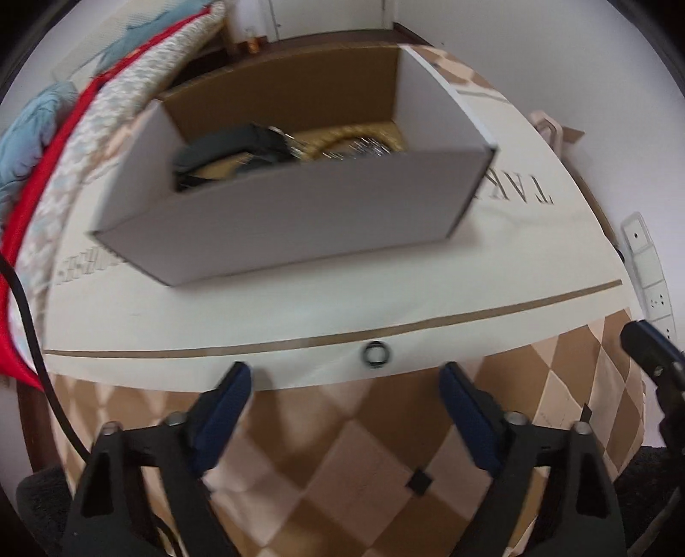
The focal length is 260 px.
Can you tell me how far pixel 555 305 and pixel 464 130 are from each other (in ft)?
0.395

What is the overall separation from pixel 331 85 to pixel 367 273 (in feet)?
0.445

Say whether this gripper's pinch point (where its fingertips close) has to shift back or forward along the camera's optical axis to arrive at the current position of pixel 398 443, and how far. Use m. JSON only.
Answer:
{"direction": "back", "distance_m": 0.019}

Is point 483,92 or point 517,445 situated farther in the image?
point 483,92

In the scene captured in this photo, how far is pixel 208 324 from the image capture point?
5.25 inches

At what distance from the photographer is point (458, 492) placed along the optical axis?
0.325 feet

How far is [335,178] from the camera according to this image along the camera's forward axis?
0.085m

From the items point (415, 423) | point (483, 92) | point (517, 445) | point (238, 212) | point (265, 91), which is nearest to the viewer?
point (517, 445)

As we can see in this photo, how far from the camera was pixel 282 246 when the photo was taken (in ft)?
0.405

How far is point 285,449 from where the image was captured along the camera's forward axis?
112 millimetres

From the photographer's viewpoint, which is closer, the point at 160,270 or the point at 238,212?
the point at 238,212

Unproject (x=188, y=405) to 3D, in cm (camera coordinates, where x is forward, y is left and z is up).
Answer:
(11.9, 8.8, -6.5)

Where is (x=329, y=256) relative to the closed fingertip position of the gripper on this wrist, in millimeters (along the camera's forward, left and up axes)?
(11, 8, 53)

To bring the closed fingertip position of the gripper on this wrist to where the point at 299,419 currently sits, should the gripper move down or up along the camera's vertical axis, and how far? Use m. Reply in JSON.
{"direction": "down", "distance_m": 0.028}

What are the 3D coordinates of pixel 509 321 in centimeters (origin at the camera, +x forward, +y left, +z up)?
(12.7, -9.3, -1.7)

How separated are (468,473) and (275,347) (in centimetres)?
12.3

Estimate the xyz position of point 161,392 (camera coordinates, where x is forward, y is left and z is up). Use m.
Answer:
(0.121, 0.110, -0.061)

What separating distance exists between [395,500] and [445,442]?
40mm

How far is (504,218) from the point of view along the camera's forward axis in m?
0.146

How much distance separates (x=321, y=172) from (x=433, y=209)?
0.056 metres

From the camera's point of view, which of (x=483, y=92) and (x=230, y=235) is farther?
(x=483, y=92)

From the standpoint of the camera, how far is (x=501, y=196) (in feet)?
0.499

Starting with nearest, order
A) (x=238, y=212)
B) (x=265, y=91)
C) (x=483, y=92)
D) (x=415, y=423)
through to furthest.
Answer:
(x=238, y=212)
(x=415, y=423)
(x=265, y=91)
(x=483, y=92)

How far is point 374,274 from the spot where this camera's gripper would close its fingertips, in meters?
0.047

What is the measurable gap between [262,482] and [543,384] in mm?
165

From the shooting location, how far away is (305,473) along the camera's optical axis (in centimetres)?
10.8

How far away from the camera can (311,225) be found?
0.362ft
